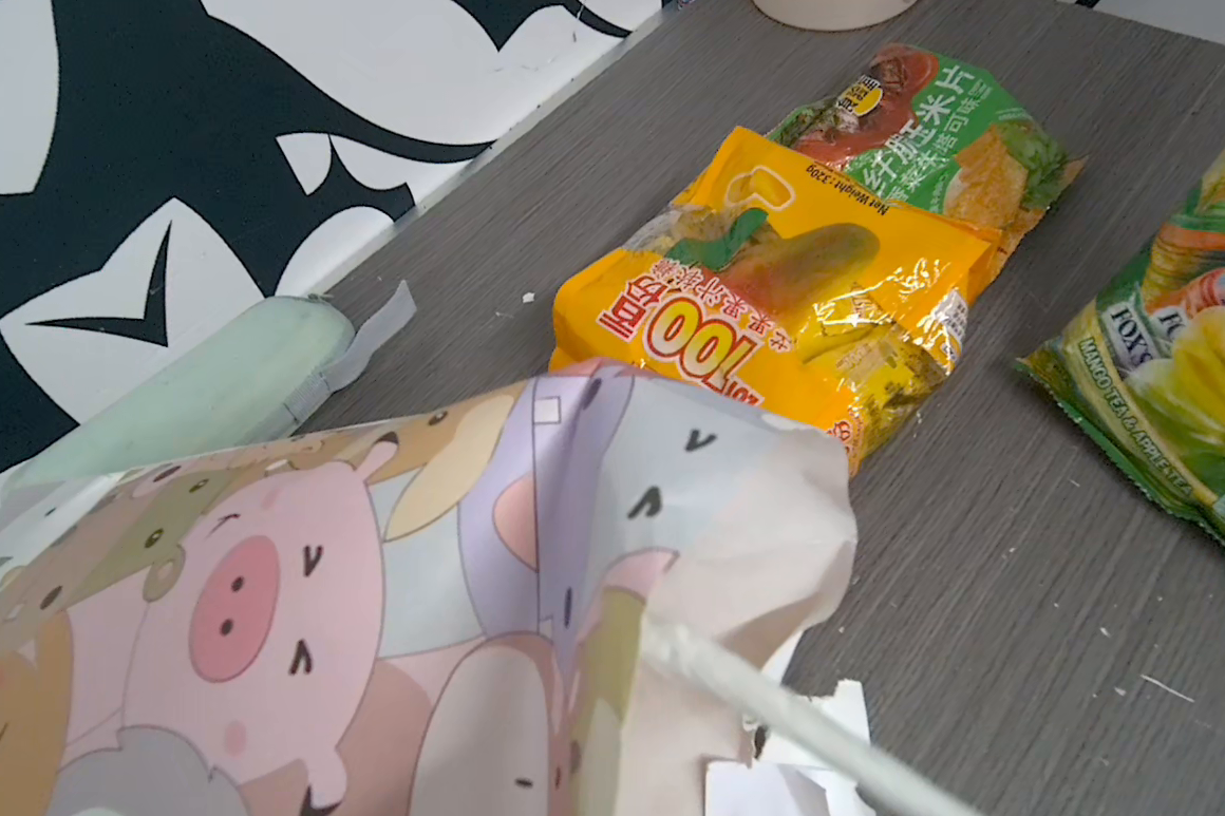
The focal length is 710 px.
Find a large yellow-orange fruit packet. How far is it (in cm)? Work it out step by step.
Pixel: (794, 295)
Endpoints: (629, 241), (956, 363)
Apparent size = sqrt((956 - 629)^2 + (363 - 241)^2) = 349 px
True size ≈ 14.7 cm
Distance from the camera = focal length * true size / apparent size = 710 * 14.7 / 349 = 29.9 cm
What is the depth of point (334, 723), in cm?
13.6
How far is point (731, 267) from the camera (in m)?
0.305
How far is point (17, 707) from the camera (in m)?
0.179
